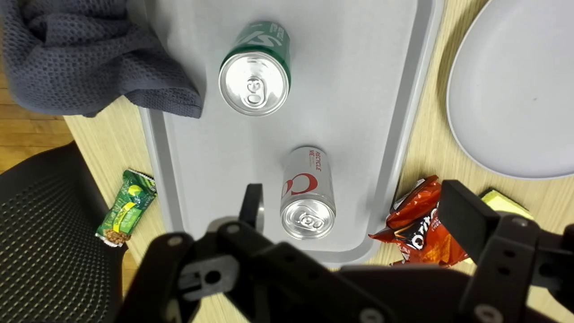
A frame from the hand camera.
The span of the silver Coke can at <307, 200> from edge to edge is fifty-two millimetres.
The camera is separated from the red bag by three hundred seventy-nine millimetres.
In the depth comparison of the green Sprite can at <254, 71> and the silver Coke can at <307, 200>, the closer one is the green Sprite can.
